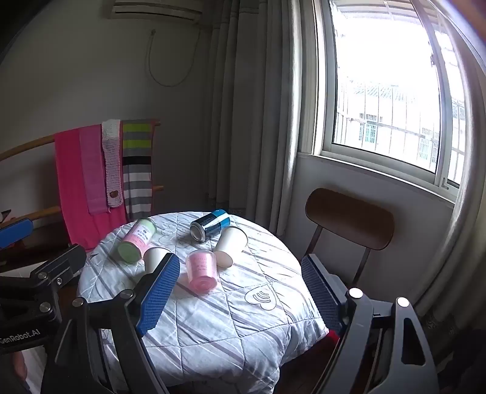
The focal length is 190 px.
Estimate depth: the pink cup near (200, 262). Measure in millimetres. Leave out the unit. 342
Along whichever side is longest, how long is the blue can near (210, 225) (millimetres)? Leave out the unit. 124
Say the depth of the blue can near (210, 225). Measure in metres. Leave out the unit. 0.503
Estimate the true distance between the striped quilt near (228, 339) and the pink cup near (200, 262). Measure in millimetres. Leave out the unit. 157
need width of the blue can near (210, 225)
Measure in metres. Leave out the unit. 0.060
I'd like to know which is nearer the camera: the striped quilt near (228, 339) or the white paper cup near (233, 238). striped quilt
